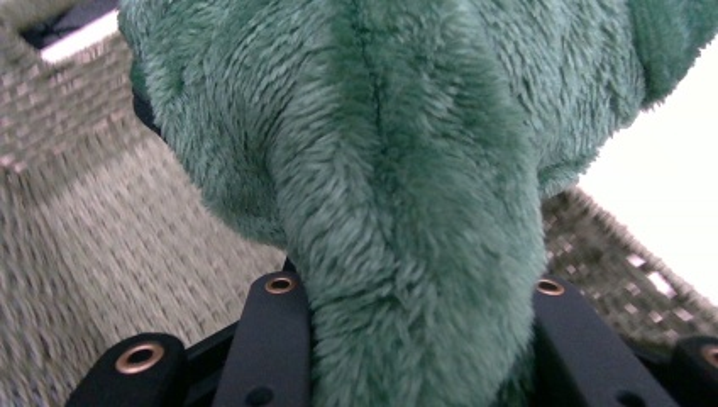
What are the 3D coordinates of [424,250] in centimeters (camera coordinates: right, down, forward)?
(1.1, 0.8, 6.2)

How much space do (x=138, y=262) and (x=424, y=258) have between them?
0.904ft

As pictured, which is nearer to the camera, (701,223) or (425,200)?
(425,200)

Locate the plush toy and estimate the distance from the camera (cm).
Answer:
(398, 170), 6.5 cm

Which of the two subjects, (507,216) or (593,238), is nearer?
(507,216)

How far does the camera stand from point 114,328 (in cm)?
25.4

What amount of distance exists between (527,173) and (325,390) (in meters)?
0.052

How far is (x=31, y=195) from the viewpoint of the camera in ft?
0.959

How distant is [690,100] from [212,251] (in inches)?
15.86

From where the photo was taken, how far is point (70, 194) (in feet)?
0.962

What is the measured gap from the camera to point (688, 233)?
26.4 cm

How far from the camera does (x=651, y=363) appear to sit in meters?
0.067

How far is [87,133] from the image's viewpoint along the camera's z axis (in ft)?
1.011

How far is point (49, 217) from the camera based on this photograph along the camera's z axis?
0.286 m

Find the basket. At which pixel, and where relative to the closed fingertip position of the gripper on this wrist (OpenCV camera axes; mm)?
[92, 223], offset (-218, 7, 171)

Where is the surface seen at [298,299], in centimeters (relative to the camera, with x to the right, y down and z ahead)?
(-1.2, 1.9, 7.3)

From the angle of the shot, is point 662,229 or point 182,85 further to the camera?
point 662,229

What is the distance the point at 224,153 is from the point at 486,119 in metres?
0.053

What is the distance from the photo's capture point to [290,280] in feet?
0.260
